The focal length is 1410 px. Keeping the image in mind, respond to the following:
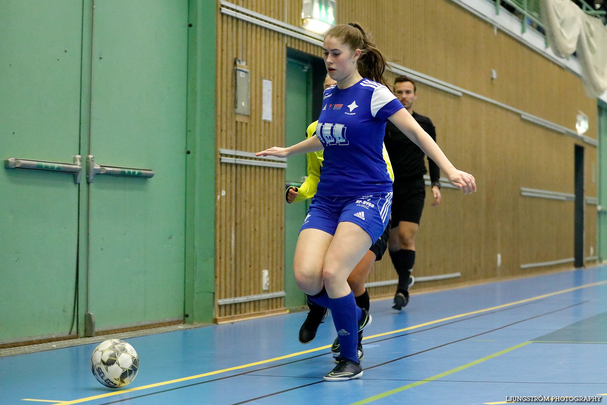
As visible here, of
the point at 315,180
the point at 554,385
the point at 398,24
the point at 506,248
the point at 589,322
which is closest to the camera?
the point at 554,385

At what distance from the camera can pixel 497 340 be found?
9937 millimetres

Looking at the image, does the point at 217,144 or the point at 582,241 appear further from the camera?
the point at 582,241

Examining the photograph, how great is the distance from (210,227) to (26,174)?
2905 mm

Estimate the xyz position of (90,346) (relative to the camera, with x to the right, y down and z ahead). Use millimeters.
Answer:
(-1423, 965, 9437)

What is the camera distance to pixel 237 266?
41.5ft

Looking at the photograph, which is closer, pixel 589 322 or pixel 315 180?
pixel 315 180

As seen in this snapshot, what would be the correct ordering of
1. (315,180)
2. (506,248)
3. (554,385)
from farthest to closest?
(506,248) → (315,180) → (554,385)

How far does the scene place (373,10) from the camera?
17.0 m

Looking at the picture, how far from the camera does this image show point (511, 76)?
26094 millimetres

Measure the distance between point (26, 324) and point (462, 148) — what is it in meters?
13.1

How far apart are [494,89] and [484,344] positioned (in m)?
15.5

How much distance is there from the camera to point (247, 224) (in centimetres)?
1292

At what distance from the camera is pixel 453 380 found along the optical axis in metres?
7.07

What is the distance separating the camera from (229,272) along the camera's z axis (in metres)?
12.4

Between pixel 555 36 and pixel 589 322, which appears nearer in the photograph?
pixel 589 322

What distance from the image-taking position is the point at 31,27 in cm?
963

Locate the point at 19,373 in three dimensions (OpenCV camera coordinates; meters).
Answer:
(-1.52, 0.92, 7.55)

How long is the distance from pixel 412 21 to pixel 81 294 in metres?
9.71

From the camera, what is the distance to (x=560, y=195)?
1252 inches

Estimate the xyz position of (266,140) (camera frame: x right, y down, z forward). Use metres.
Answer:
(-0.35, -0.59, 13.46)

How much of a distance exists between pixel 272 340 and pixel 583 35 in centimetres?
2050

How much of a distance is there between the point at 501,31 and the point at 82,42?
15920mm
